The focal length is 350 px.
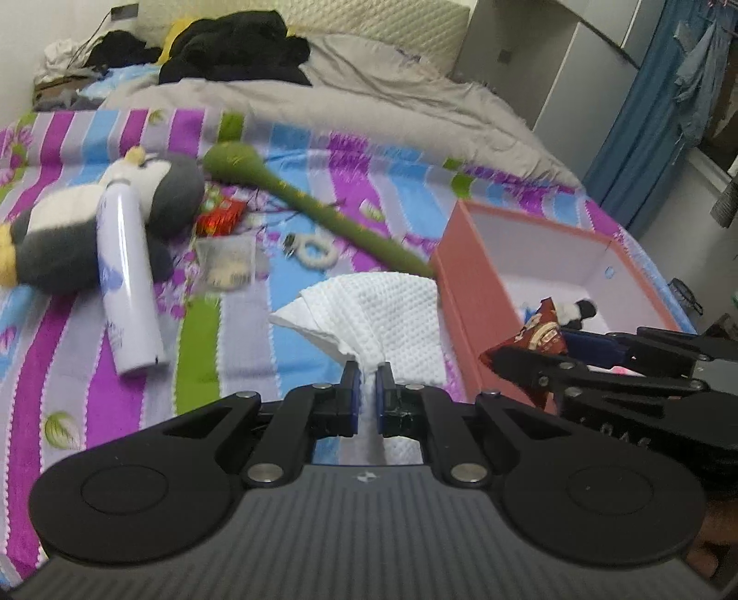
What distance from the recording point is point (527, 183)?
2.604 ft

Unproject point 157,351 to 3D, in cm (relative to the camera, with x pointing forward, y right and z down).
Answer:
(27.5, -19.7, 5.6)

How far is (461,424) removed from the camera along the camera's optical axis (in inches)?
3.04

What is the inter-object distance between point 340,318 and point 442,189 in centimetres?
58.0

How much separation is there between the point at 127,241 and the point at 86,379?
149 millimetres

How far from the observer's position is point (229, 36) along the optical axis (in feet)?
2.447

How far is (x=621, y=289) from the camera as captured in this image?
48.1 centimetres

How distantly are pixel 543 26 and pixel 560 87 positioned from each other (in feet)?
1.421

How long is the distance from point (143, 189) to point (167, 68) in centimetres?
72.9

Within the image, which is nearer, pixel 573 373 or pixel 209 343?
pixel 573 373

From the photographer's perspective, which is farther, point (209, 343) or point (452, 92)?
point (452, 92)

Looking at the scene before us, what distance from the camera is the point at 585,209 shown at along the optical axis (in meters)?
0.771

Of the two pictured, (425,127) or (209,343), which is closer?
(209,343)

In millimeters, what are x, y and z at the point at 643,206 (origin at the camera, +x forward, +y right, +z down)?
(1701, 1823, -558)

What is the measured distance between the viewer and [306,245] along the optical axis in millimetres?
471

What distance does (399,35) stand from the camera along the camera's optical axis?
4.966ft

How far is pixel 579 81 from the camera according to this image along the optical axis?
4.849ft

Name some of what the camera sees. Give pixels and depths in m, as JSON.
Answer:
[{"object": "white cloth", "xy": [383, 309], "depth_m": 0.177}]
